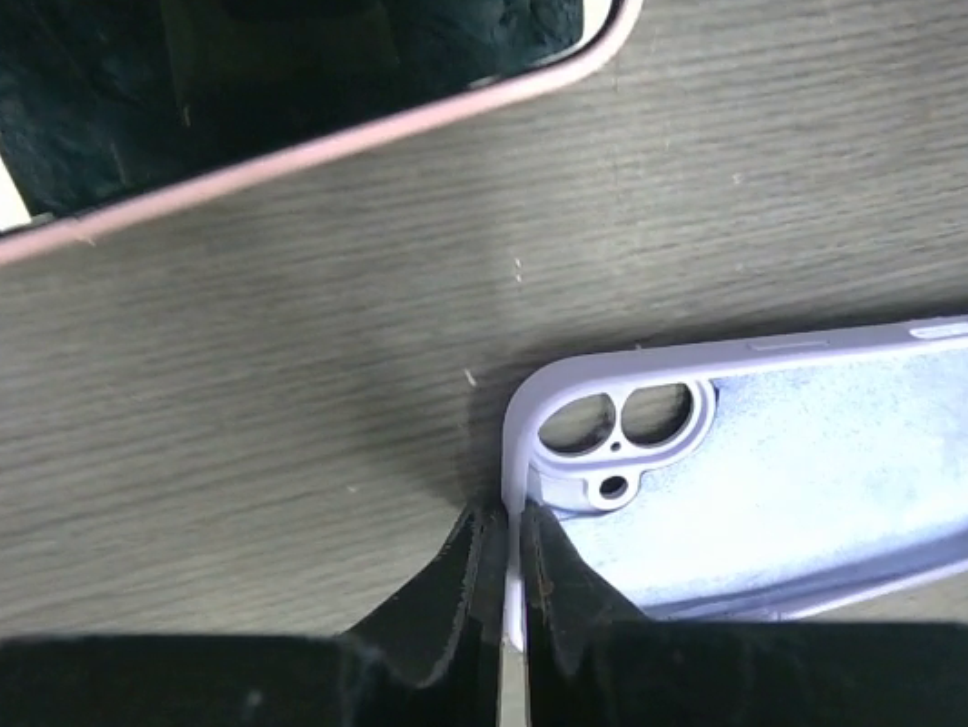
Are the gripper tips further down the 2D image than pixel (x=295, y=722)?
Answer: No.
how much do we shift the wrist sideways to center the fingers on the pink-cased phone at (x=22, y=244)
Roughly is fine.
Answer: My estimate is 6 cm to the left.
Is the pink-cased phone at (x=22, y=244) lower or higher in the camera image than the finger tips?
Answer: The pink-cased phone at (x=22, y=244) is higher in the camera image.
